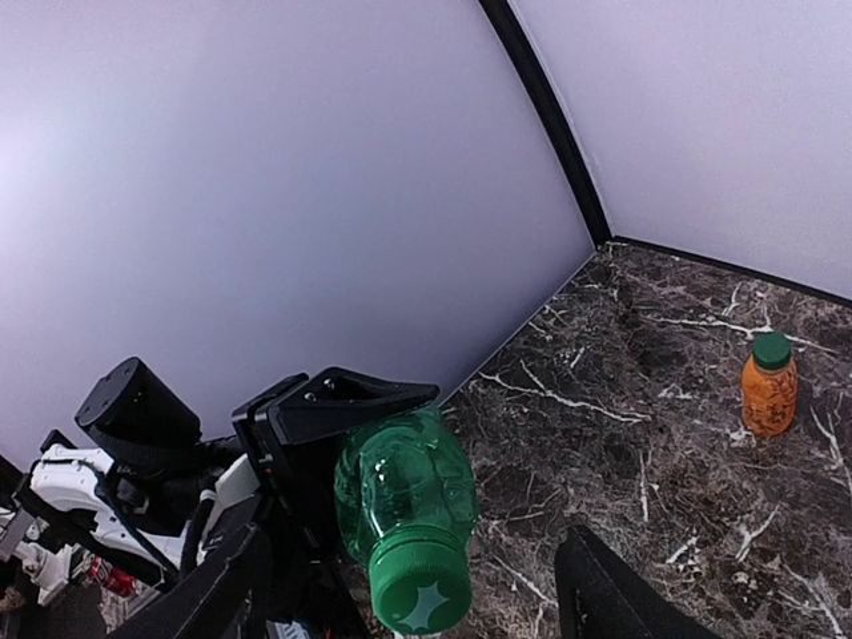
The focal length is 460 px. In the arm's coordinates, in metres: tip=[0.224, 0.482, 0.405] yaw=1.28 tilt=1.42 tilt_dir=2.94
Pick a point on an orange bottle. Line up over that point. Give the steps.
Orange bottle: pixel (770, 385)
Spot straight below the gripper: (478, 596)
Error right in the picture ~ 0.218 m
Error up in the picture ~ 0.199 m
Picture right, in the arm's axes = (cos(yaw), sin(yaw)) = (cos(1.28), sin(1.28)) = (0.287, 0.958)
Picture up, in the arm's axes = (-sin(yaw), cos(yaw)) = (-0.958, 0.287)
Move = error right * picture right + error up * picture up = 0.218 * (0.287, 0.958) + 0.199 * (-0.958, 0.287) = (-0.128, 0.266) m
Goal = tip + move = (0.224, 0.482) + (-0.128, 0.266) = (0.096, 0.748) m
Length of the move = sqrt((-0.128)**2 + 0.266**2) = 0.295 m
Lined up before the move (within 0.02 m)? 0.295 >= 0.02, so no
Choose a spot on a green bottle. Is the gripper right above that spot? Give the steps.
Green bottle: pixel (404, 478)
Spot straight below the gripper: (478, 596)
Error right in the picture ~ -0.024 m
Error up in the picture ~ 0.049 m
Picture right, in the arm's axes = (cos(yaw), sin(yaw)) = (cos(1.28), sin(1.28)) = (0.287, 0.958)
Picture up, in the arm's axes = (-sin(yaw), cos(yaw)) = (-0.958, 0.287)
Move = error right * picture right + error up * picture up = -0.024 * (0.287, 0.958) + 0.049 * (-0.958, 0.287) = (-0.054, -0.009) m
Goal = tip + move = (0.224, 0.482) + (-0.054, -0.009) = (0.170, 0.473) m
Length of the move = sqrt((-0.054)**2 + (-0.009)**2) = 0.055 m
Lined up (within 0.02 m)? 0.055 >= 0.02, so no
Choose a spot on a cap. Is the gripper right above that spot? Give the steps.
Cap: pixel (418, 565)
Spot straight below the gripper: (478, 596)
Error right in the picture ~ -0.011 m
Error up in the picture ~ 0.007 m
Picture right, in the arm's axes = (cos(yaw), sin(yaw)) = (cos(1.28), sin(1.28)) = (0.287, 0.958)
Picture up, in the arm's axes = (-sin(yaw), cos(yaw)) = (-0.958, 0.287)
Move = error right * picture right + error up * picture up = -0.011 * (0.287, 0.958) + 0.007 * (-0.958, 0.287) = (-0.010, -0.009) m
Goal = tip + move = (0.224, 0.482) + (-0.010, -0.009) = (0.214, 0.473) m
Length of the move = sqrt((-0.010)**2 + (-0.009)**2) = 0.013 m
Lined up (within 0.02 m)? 0.013 < 0.02, so yes
